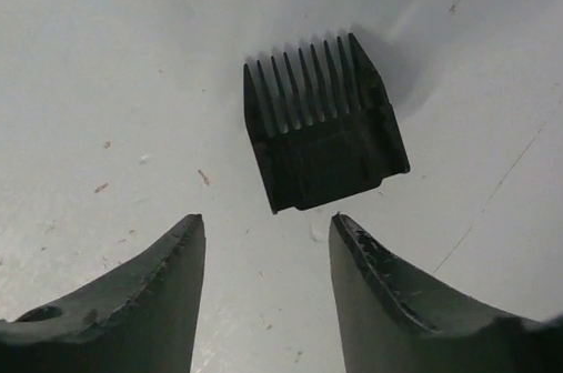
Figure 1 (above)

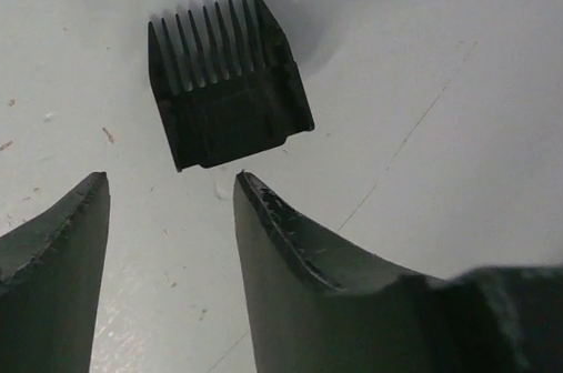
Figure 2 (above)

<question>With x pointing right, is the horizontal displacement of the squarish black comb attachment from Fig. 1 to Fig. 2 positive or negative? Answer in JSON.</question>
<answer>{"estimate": "negative"}</answer>
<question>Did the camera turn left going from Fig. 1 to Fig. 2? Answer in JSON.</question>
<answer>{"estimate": "no"}</answer>
